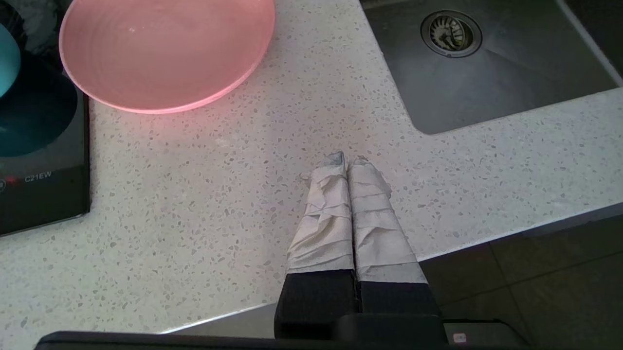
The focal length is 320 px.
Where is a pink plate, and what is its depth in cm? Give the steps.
Location: (165, 50)
Opposite edges: (60, 57), (263, 57)
Size in pixels = 263 - 60 = 203 px
Physical size ≈ 17.9 cm
Depth = focal length × physical size / size in pixels = 320 × 17.9 / 203 = 28.2 cm
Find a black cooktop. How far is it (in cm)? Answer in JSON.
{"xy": [43, 195], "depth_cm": 26.9}
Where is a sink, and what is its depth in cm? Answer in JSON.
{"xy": [486, 68], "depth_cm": 30.7}
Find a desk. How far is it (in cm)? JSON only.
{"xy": [219, 204], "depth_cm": 26.8}
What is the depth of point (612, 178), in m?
0.266
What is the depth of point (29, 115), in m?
0.297
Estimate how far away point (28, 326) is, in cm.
23.9
